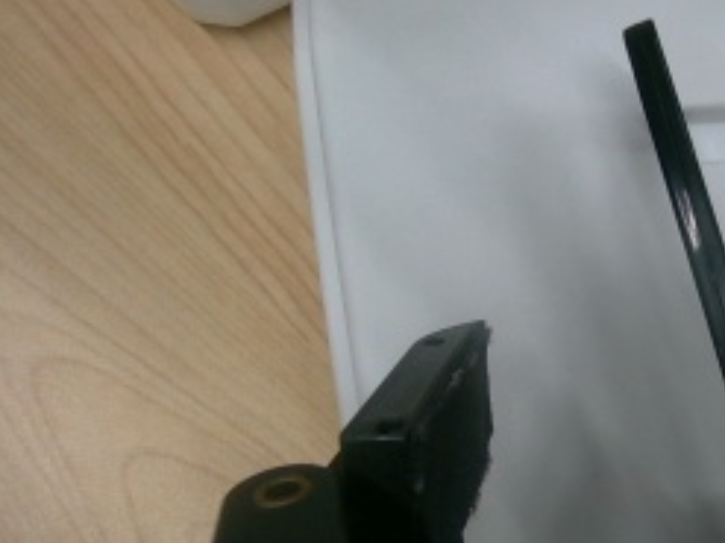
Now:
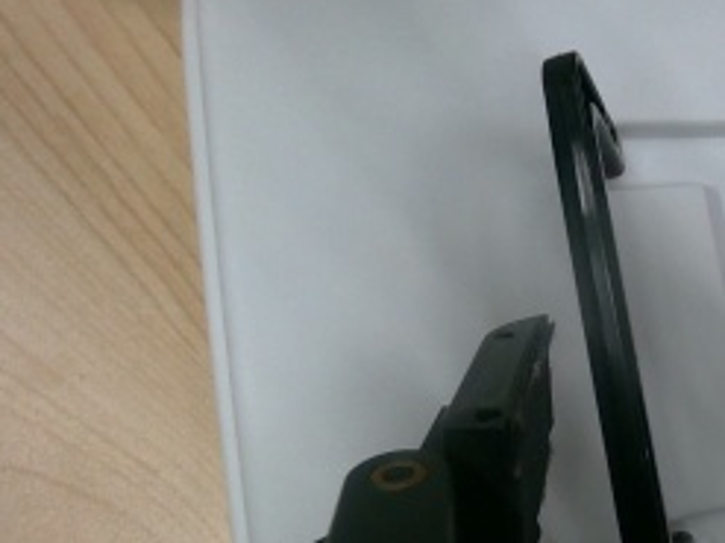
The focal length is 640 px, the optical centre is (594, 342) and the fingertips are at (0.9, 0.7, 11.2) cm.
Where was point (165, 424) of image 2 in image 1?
[285, 409]
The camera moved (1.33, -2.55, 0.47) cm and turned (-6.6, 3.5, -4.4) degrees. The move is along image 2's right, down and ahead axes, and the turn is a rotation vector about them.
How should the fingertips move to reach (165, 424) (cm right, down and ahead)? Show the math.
Match in image 1: (285, 409)
Lens distortion: small
With the camera's turn undone = (285, 409) rotated by (6.6, -3.5, 4.4) degrees = (235, 310)
Shift in y = 310 - 424 = -114 px
Pixels from centre = 310 - 342 = -32 px
Depth = (focal length * move down - pixels from centre * move ahead) / shift = (640 * (-2.55) - (-32) * 0.47) / (-114) = (-1632 - (-15.04)) / (-114) = -1616.96 / (-114) = 14.2 cm
Right of the camera = (x - centre x) * depth / focal length = (165 - 594) * 14.2 / 640 = -9.5 cm
Down from the camera = (y - centre y) * depth / focal length = (424 - 342) * 14.2 / 640 = 1.8 cm
Offset = (right, down, depth) - fingertips = (-9.5, 1.8, 14.2) - (0.9, 0.7, 11.2) = (-10.4, 1.1, 3.0) cm
If I closed now, would that point be between the fingertips? no
